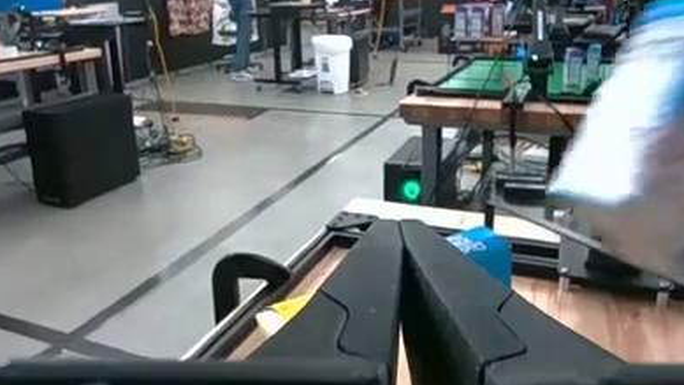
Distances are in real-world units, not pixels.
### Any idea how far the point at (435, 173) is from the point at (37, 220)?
241 centimetres

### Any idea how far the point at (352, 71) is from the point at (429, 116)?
409 centimetres

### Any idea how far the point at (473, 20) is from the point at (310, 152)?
222 centimetres

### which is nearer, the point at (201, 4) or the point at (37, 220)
the point at (37, 220)

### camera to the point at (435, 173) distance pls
190 centimetres

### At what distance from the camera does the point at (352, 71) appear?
572 centimetres

